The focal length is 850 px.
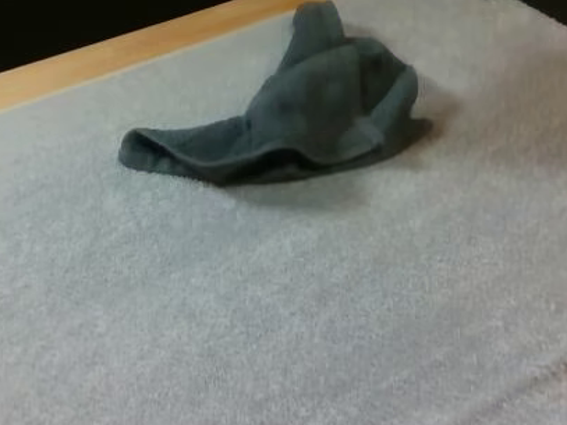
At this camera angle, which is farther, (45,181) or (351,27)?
(351,27)

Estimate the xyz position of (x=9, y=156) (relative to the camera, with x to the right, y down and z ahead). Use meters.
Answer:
(-0.177, -0.036, 0.553)

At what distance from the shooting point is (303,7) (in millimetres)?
689

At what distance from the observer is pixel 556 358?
0.47 metres

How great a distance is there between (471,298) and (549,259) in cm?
6.5

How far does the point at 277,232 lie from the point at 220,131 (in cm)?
8.5

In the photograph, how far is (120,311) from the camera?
18.69 inches

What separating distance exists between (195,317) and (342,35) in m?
0.29

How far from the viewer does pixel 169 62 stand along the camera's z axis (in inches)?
25.89

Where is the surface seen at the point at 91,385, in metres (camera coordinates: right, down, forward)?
(-0.099, 0.089, 0.442)

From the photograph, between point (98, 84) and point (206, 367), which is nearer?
point (206, 367)

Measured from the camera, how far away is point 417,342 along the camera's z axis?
0.48 metres

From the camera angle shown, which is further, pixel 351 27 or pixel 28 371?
pixel 351 27

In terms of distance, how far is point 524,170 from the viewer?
1.932 feet

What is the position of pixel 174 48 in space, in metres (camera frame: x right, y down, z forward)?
(-0.086, -0.130, 0.672)

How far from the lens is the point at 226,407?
1.442 feet

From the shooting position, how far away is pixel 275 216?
0.54m

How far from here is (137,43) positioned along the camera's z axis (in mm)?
667

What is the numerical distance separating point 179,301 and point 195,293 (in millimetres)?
11

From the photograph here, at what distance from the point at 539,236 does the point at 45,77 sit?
1.194 ft

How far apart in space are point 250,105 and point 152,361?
0.671ft
